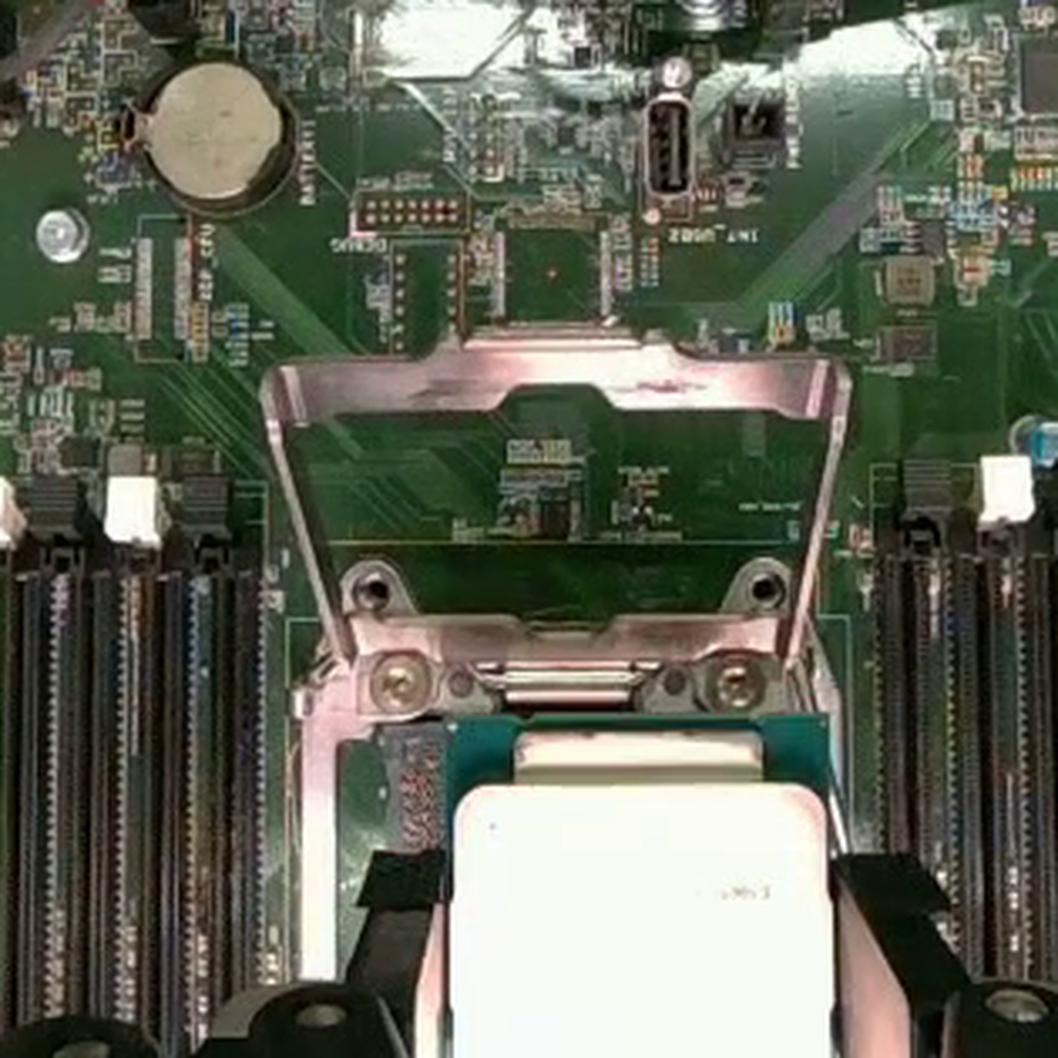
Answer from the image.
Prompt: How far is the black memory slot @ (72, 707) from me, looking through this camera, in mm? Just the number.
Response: 188

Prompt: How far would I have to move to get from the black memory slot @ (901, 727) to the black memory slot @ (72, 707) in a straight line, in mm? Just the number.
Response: 117

